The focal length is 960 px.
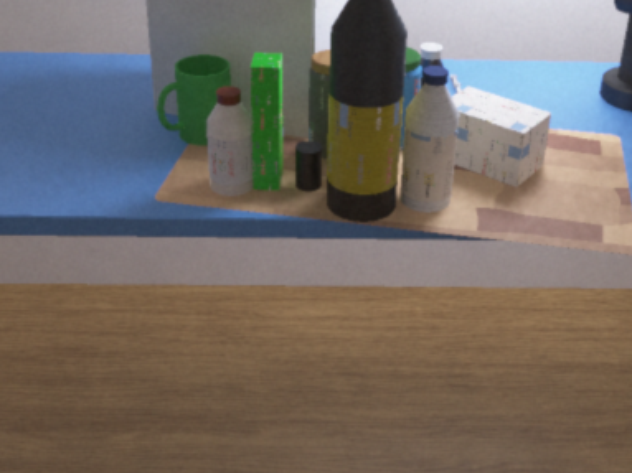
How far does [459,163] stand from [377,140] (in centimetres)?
21.7

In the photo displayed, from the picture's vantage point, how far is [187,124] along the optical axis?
132.5cm

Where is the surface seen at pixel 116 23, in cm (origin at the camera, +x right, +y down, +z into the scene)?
(-37.9, -40.5, 182.7)

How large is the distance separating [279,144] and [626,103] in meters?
0.577

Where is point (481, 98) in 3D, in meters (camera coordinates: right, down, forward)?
(0.224, -0.188, 1.295)

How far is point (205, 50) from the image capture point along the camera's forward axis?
4.396 feet

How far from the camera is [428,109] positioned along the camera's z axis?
1.132 m

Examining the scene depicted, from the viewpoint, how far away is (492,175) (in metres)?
1.270

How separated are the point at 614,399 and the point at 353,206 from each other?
0.954 metres

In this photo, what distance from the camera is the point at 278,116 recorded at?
117.9cm

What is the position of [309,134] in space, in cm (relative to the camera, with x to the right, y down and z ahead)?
(-0.9, -13.9, 130.6)

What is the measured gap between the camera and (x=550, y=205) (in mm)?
1219

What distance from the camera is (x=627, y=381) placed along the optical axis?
1.918m

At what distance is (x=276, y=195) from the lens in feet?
4.035

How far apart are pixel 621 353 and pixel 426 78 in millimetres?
1087

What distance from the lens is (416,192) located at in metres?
1.189
